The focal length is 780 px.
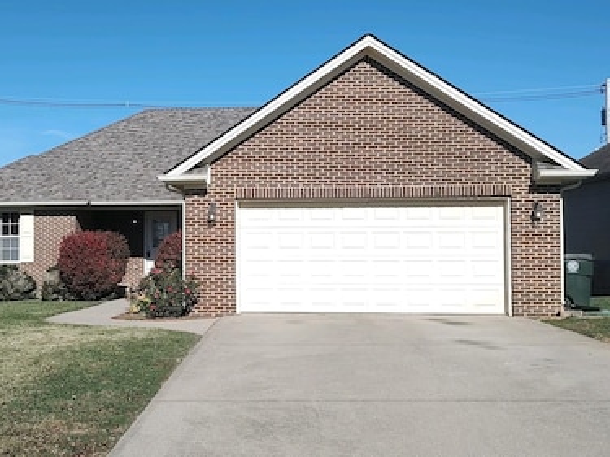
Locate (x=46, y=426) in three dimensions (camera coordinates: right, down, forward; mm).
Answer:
(-2049, 1578, 6010)

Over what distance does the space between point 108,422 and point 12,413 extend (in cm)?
89

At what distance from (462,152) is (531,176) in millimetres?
1241

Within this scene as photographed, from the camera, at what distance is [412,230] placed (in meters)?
14.3

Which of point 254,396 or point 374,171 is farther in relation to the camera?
point 374,171

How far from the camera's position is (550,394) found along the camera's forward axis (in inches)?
304

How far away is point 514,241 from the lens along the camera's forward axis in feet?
46.3

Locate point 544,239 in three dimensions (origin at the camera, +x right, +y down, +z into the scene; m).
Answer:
(4.13, 0.20, 14.10)

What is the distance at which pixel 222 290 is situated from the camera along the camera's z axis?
1411cm

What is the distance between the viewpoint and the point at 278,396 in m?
7.49

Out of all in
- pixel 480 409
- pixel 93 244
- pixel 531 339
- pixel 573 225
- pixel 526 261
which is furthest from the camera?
pixel 573 225

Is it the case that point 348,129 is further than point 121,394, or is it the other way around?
point 348,129

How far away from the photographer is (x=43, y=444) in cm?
553

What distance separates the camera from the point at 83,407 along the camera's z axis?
669 centimetres

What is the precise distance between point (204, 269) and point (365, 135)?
12.4 feet

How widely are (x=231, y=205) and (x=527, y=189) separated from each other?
5.22m

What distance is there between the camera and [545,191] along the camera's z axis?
14.2m

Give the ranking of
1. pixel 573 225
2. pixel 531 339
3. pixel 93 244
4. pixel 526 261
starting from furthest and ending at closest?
pixel 573 225, pixel 93 244, pixel 526 261, pixel 531 339

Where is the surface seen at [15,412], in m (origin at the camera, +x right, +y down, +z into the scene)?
(-2.48, 1.58, 6.46)

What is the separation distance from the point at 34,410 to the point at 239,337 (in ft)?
16.2

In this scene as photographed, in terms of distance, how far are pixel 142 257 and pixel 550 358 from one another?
46.1 feet

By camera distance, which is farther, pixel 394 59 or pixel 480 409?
pixel 394 59

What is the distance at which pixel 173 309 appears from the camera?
1372 centimetres
